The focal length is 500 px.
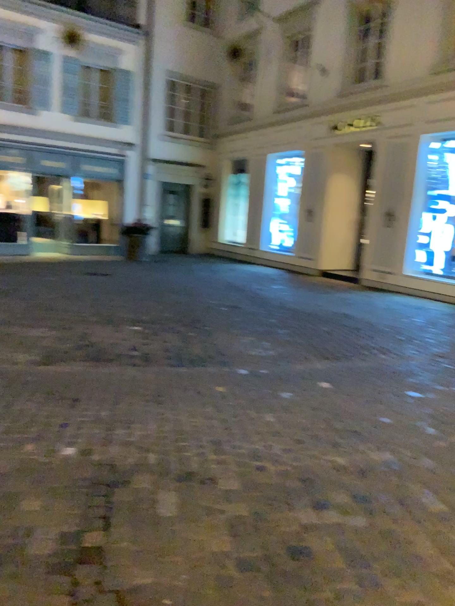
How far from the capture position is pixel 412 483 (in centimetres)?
259

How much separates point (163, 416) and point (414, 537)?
1.67 metres

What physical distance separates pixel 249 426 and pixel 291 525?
1.03 m

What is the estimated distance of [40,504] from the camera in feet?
7.36

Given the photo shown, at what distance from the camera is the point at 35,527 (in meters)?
2.08

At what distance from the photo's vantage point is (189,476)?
254 centimetres

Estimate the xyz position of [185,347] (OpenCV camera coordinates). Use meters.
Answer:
(-0.41, 0.51, 4.98)

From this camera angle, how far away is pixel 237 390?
152 inches

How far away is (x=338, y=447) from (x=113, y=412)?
1444 mm

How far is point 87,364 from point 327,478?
2423 mm

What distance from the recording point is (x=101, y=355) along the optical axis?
15.0ft

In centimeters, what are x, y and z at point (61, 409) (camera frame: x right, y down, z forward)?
(-108, 74, 329)

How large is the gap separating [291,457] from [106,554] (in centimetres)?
119

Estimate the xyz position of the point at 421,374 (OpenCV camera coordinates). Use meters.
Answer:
(1.70, 0.68, 4.40)

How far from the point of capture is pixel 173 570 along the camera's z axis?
74.8 inches

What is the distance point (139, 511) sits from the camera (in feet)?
7.34

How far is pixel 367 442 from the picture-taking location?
9.96 ft
